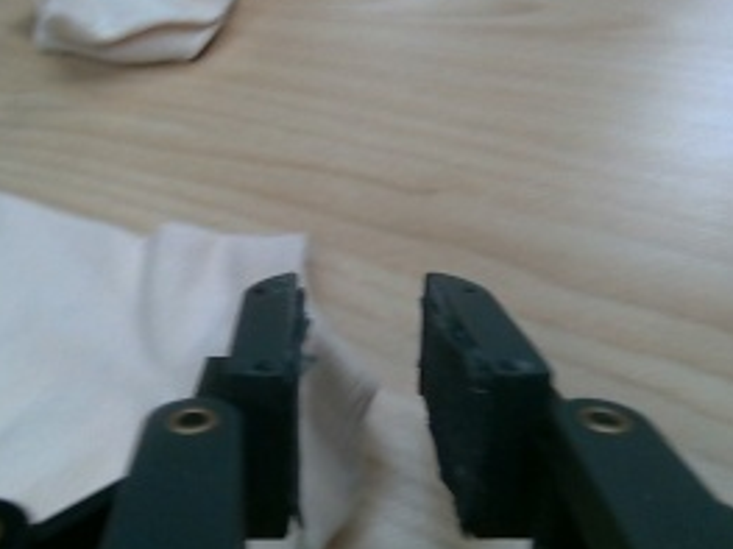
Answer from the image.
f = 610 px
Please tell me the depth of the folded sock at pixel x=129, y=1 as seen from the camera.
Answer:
20.9 centimetres
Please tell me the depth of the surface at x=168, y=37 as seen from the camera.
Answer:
20.8 centimetres
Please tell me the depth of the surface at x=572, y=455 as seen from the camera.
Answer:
6.7 centimetres
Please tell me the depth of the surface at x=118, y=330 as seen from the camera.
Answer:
14.2 centimetres
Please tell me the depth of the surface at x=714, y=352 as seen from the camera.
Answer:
13.1 centimetres
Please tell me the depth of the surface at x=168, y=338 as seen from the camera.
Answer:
13.8 centimetres
